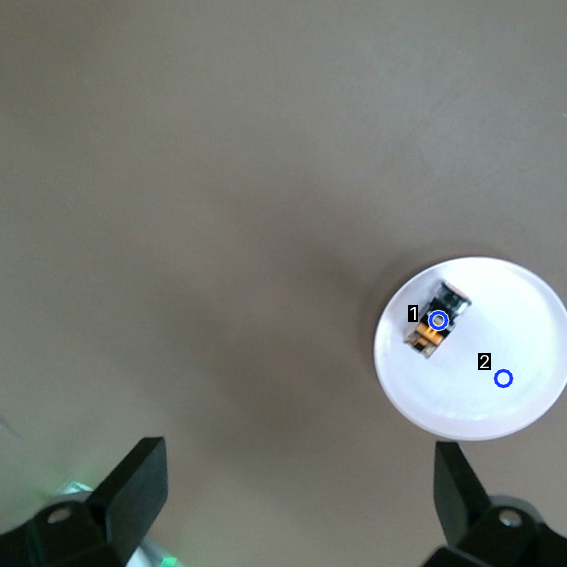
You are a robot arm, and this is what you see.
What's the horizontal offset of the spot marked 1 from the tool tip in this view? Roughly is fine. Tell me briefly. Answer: From here, 0.11 m right.
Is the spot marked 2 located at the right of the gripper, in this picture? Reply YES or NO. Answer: YES
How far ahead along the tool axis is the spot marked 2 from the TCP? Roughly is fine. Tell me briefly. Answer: About 0.28 m along the axis.
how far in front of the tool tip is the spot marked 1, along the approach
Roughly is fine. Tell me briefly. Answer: Approx. 0.25 m.
